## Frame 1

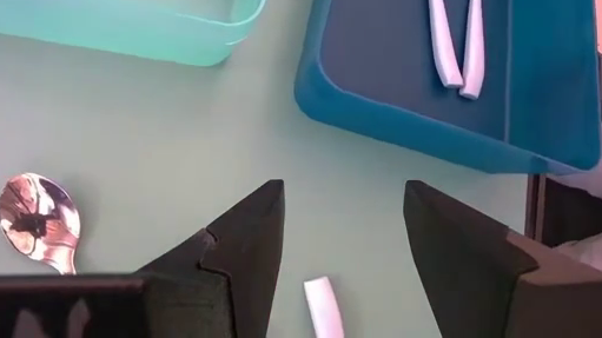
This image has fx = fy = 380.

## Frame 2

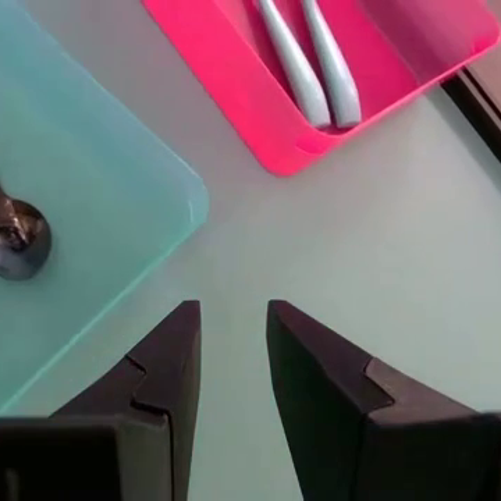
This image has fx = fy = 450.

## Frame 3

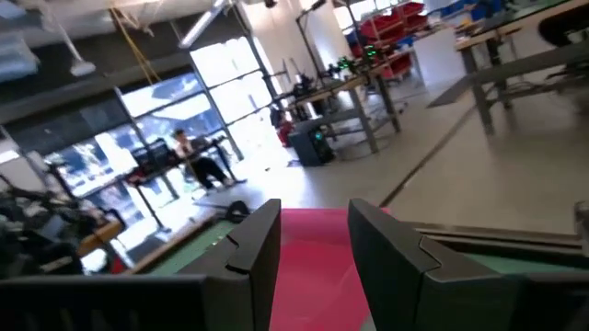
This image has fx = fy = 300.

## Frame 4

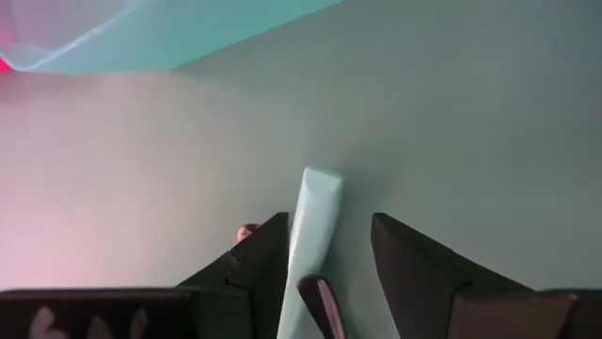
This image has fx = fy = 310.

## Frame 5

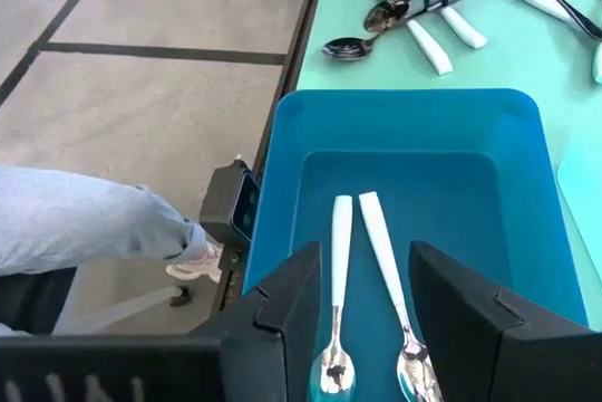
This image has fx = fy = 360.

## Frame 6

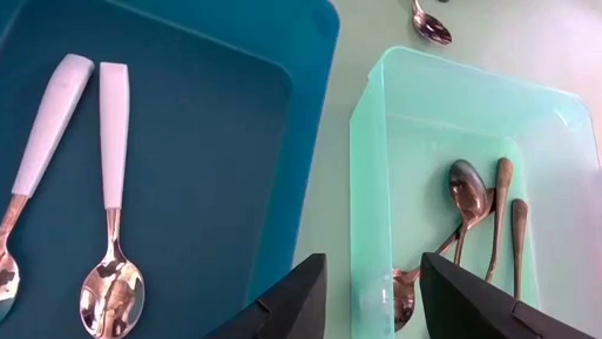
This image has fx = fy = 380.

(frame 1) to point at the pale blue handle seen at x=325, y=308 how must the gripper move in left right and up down Left 2 mm, down 110 mm
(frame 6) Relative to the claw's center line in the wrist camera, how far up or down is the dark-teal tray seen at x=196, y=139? Up 13 mm
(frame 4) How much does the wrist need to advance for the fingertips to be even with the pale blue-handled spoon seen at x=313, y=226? Approximately 32 mm
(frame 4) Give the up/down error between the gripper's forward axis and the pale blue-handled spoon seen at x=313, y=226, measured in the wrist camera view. Down 19 mm
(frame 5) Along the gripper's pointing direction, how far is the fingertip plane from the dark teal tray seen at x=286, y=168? Approximately 178 mm
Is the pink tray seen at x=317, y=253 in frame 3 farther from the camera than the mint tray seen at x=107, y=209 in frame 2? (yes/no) Yes
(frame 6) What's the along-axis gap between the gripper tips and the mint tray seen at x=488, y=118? Approximately 226 mm
